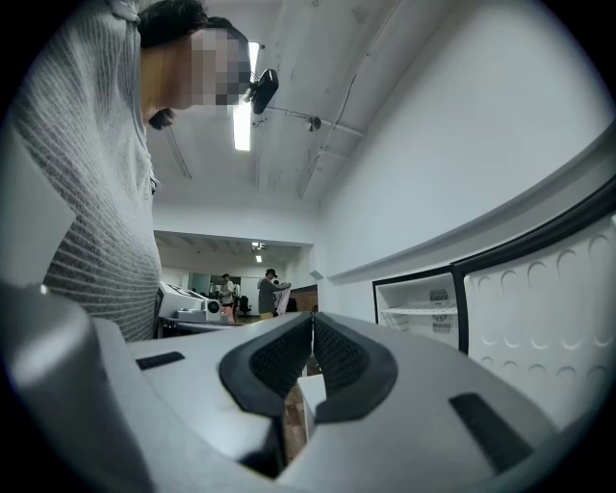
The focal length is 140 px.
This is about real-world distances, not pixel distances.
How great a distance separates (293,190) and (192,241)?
4.22m

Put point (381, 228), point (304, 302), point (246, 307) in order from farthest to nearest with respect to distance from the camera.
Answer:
1. point (246, 307)
2. point (304, 302)
3. point (381, 228)

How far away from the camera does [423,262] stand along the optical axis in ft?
3.40

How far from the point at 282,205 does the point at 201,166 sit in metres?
1.80

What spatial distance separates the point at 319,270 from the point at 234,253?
3876mm

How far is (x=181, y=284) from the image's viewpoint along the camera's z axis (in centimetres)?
431.6

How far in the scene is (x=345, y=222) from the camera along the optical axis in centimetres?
212.2

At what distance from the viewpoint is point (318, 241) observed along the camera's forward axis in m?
2.89

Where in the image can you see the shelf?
(420, 311)

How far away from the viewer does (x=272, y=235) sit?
8.862 feet

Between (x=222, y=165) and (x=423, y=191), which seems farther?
(x=222, y=165)

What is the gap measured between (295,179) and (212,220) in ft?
5.90

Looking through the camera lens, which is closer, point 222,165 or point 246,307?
point 222,165

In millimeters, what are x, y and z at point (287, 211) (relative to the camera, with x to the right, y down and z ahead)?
(-475, -673, 2919)

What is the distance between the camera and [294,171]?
254.6 cm

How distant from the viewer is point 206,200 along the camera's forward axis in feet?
8.14

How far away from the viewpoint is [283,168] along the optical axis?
2.45 meters

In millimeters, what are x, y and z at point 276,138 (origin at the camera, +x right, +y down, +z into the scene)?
(-494, -1551, 1835)
